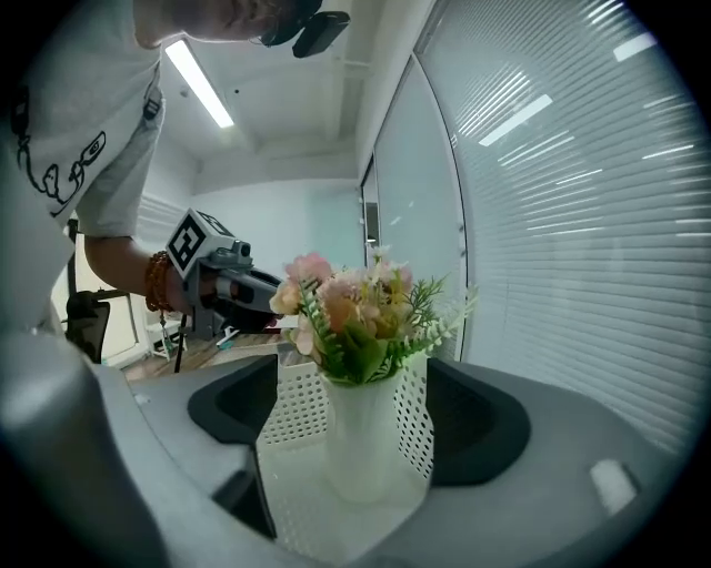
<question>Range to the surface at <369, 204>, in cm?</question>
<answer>250.5 cm or so.</answer>
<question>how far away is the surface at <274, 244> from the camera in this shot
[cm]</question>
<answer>Roughly 244.0 cm from the viewpoint.</answer>
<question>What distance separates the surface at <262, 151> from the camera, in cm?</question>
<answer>I'd say 230.5 cm.</answer>
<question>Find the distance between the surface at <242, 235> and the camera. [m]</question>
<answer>I'd estimate 2.382 m.</answer>
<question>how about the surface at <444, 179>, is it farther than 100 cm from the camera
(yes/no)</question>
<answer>No</answer>
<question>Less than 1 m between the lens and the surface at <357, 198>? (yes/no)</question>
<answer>No</answer>
